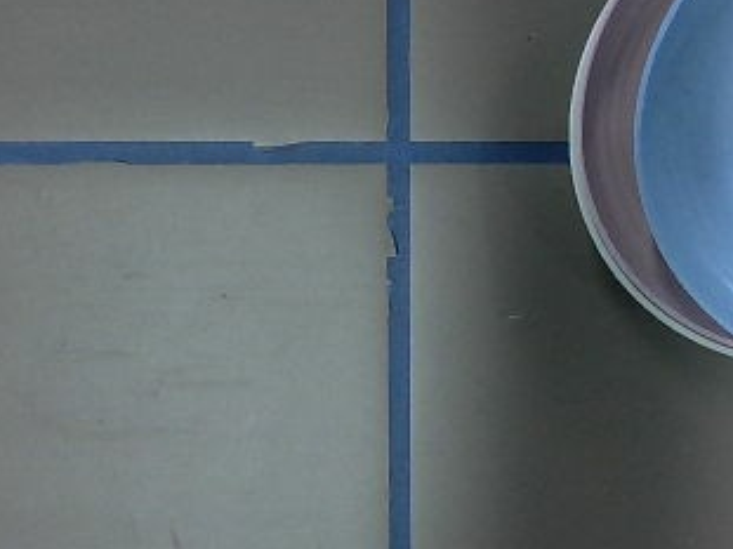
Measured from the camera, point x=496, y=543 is 507 mm away.
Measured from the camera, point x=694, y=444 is 492 mm away.
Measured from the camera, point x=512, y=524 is 505 mm away.
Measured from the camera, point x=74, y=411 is 512 mm away.
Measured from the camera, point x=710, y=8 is 389 mm away.
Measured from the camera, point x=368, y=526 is 511 mm away.
